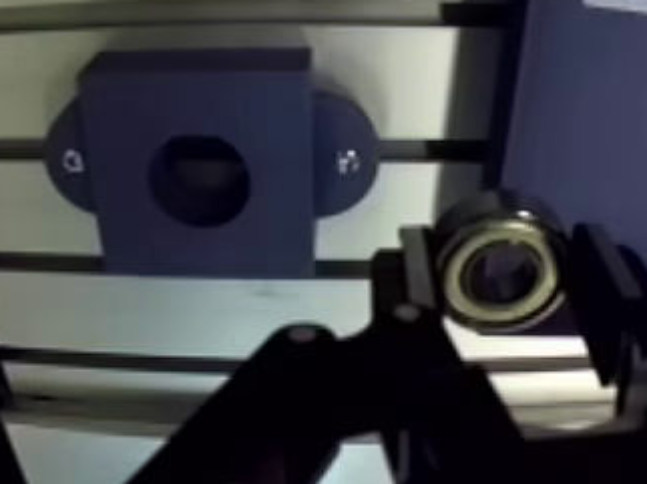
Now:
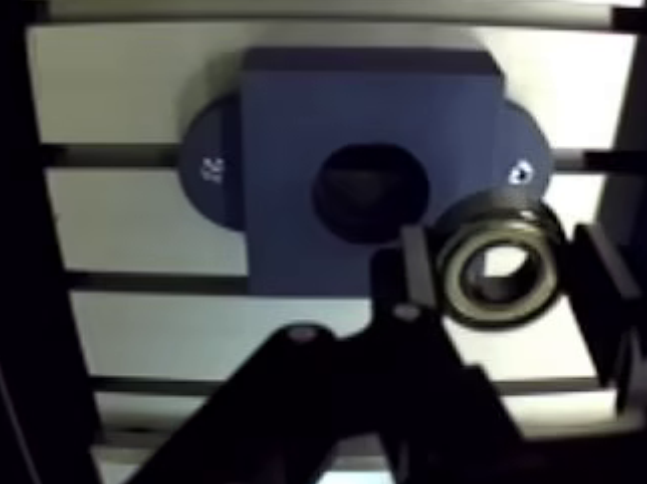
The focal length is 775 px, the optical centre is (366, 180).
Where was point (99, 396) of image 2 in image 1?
[6, 366]
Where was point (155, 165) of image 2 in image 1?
[29, 157]
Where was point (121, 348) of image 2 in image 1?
[18, 321]
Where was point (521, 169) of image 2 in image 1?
[349, 158]
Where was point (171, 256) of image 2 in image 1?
[52, 238]
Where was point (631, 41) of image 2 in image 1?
[453, 34]
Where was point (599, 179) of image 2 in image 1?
[434, 167]
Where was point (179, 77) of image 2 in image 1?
[45, 80]
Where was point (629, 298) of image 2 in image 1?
on the gripper
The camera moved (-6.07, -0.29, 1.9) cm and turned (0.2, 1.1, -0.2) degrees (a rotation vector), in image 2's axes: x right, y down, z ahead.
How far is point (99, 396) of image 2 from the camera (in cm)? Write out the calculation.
In image 1: (6, 366)
Lens distortion: too large to triangulate
Depth ~ 29.1 cm
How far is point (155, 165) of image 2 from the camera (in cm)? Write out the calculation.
In image 1: (29, 157)
Lens distortion: too large to triangulate
Depth ~ 25.0 cm
